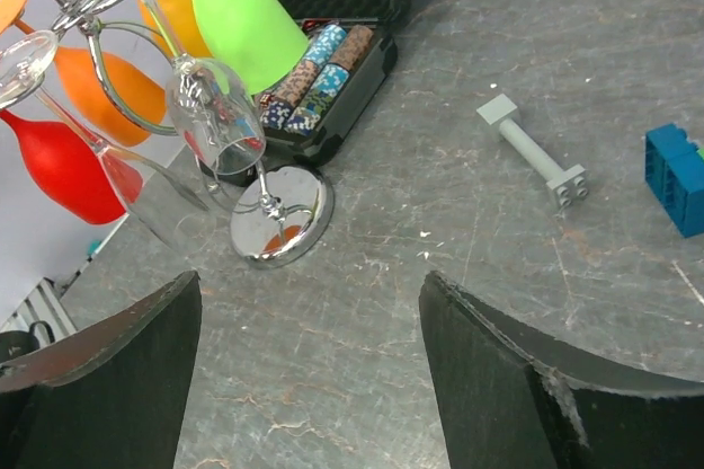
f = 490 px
| distance from fingertips to the grey peg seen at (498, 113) | 0.415 metres. |
